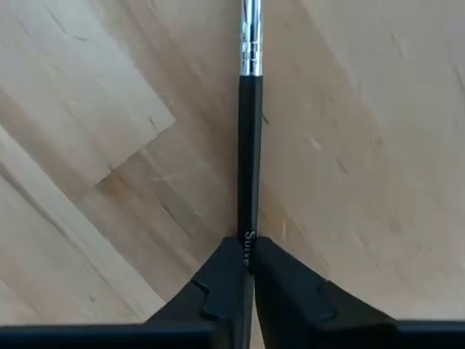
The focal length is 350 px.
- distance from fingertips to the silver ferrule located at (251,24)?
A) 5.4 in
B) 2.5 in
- B) 2.5 in
